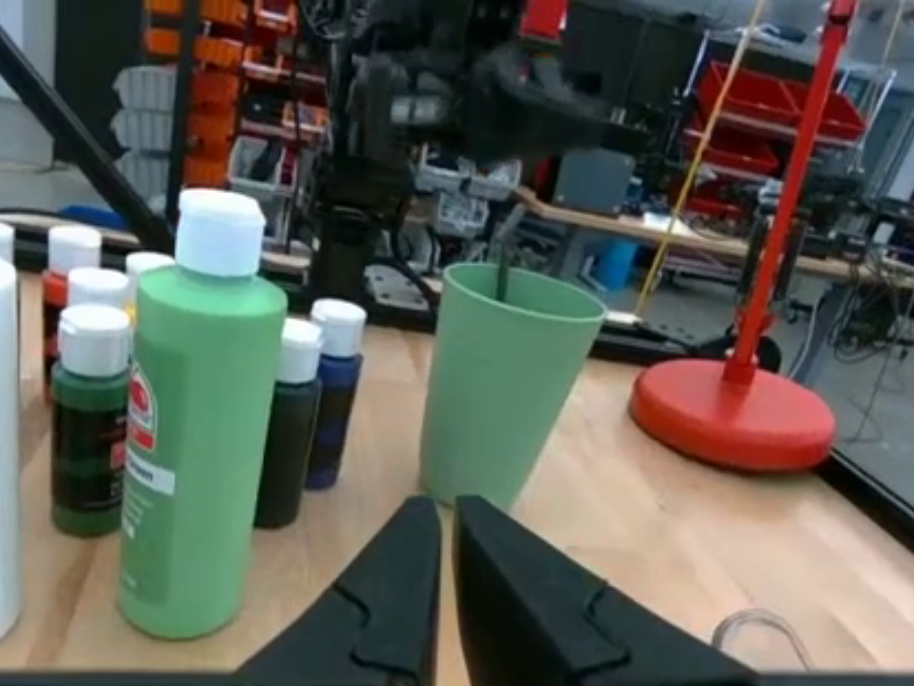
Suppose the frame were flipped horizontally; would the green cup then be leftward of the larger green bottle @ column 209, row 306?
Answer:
Yes
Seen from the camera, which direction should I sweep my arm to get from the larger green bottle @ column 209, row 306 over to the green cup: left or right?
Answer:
Right
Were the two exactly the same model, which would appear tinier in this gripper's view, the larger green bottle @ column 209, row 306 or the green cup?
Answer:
The green cup
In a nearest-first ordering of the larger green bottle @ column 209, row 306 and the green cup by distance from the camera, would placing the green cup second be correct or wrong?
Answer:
Correct
